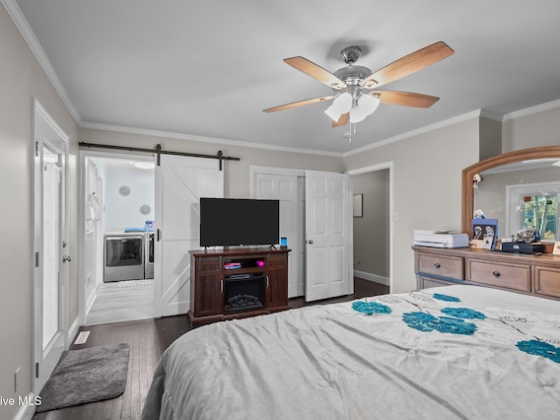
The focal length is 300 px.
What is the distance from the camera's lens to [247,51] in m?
2.06

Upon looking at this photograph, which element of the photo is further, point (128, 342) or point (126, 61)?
point (128, 342)

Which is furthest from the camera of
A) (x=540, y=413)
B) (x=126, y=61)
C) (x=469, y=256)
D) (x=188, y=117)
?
(x=188, y=117)

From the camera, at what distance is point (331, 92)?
2.76 m

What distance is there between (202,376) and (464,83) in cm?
293

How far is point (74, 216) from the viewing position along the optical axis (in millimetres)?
3221

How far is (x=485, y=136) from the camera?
330 centimetres

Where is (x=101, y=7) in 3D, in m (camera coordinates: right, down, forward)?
(-1.00, -1.13, 1.61)

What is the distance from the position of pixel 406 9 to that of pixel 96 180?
520cm

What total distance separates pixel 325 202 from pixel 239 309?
7.08 ft

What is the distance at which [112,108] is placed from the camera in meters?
3.09

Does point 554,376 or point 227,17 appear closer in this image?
point 554,376

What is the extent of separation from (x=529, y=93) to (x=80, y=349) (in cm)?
492

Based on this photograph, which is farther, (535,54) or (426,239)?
(426,239)

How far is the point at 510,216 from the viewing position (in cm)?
310

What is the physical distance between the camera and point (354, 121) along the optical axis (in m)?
2.11

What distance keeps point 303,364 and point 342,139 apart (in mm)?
3782

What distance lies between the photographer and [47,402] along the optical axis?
202 cm

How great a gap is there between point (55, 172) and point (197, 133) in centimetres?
176

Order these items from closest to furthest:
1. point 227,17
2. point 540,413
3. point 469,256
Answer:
1. point 540,413
2. point 227,17
3. point 469,256

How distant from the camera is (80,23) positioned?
1.73 m

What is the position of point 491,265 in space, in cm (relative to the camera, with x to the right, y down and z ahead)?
(185, 49, 268)

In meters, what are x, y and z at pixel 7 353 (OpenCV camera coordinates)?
(-1.46, 0.77, 1.52)
